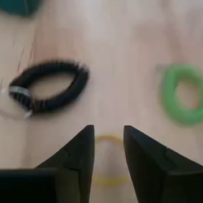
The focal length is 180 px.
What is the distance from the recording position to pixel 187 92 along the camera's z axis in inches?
6.17

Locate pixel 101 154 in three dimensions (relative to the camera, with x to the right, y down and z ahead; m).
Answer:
(0.000, 0.034, 0.119)

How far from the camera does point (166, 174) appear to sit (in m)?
0.057

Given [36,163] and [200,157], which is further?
[200,157]

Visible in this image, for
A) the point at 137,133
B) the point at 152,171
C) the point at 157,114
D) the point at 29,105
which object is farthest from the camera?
the point at 157,114

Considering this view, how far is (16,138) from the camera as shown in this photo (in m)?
0.113

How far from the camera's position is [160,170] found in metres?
0.060

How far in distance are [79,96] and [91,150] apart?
0.057m

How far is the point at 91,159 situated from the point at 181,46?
15.1 centimetres

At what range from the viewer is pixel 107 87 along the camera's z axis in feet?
0.474

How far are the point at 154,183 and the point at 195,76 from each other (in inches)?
4.90

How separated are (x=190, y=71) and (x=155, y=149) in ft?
0.373

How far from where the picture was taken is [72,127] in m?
0.124

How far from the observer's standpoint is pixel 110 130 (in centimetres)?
12.8

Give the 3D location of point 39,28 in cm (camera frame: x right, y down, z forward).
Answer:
(-5.5, -6.5, 16.1)

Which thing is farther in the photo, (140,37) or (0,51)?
(140,37)

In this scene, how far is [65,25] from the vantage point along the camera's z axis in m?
0.169

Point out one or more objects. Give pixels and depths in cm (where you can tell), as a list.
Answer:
- black coiled band [49, 86]
- wooden table [126, 62]: 16.1 cm
- green coil band [187, 93]
- yellow rubber band [107, 138]
